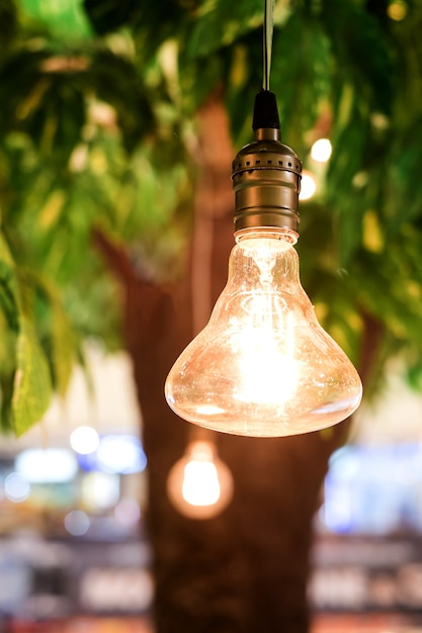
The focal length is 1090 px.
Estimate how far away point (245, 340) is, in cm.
68.0
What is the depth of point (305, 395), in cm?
66.2
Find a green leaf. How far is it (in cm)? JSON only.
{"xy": [29, 380], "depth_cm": 73.2}
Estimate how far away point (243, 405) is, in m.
0.67
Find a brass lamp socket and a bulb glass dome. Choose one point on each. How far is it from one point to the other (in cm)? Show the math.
Brass lamp socket: at (266, 183), depth ~ 64.5 cm
Bulb glass dome: at (264, 353), depth ~ 67.5 cm
Difference in the image plane ~ 10.2 cm
Depth difference = 67.5 - 64.5 = 3.0 cm
Distance = sqrt(difference in the image plane**2 + depth difference**2) = sqrt(10.2**2 + 3.0**2) = 10.6 cm
